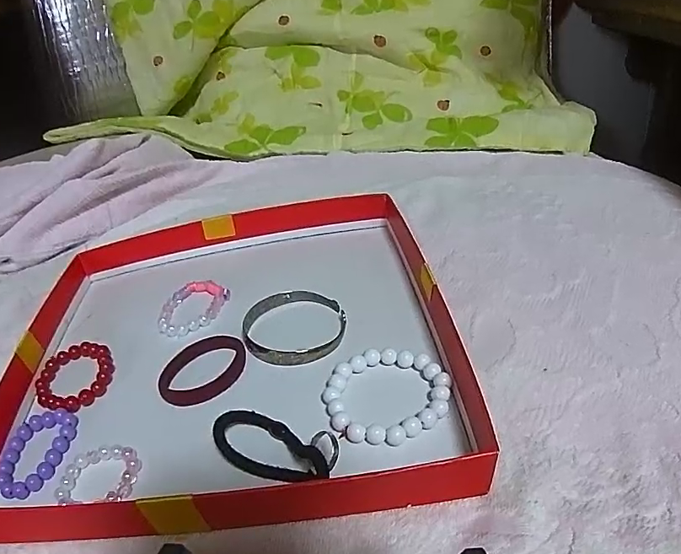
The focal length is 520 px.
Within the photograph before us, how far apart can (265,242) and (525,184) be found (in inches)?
11.45

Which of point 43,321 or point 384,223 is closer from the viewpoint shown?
point 43,321

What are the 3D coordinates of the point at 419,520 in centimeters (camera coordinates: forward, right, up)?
(19.9, 3.4, -10.1)

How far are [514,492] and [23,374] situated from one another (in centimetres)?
30.2

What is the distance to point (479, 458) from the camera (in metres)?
0.193

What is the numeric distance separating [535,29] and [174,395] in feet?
2.732

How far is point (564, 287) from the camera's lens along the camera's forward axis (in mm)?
353

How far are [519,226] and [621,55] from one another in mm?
727

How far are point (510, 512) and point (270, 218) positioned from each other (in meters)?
0.293

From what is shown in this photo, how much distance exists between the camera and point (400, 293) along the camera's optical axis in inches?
13.53

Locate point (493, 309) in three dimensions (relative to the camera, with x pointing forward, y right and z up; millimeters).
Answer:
(328, 99, -18)

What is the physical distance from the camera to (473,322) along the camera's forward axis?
1.042 feet

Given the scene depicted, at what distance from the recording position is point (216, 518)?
19.5 cm

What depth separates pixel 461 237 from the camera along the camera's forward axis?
41.8cm

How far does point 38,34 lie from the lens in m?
0.894

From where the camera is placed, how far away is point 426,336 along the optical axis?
11.88 inches

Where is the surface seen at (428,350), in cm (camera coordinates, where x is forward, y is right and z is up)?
(29.1, 5.0, -4.1)

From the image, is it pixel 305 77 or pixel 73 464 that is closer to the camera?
pixel 73 464

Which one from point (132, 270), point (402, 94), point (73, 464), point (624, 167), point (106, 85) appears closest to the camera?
point (73, 464)

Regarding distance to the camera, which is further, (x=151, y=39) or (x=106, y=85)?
(x=106, y=85)

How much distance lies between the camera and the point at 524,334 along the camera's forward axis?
306 mm

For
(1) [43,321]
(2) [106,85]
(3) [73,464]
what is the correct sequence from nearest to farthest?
1. (3) [73,464]
2. (1) [43,321]
3. (2) [106,85]

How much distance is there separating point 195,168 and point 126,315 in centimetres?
31.6
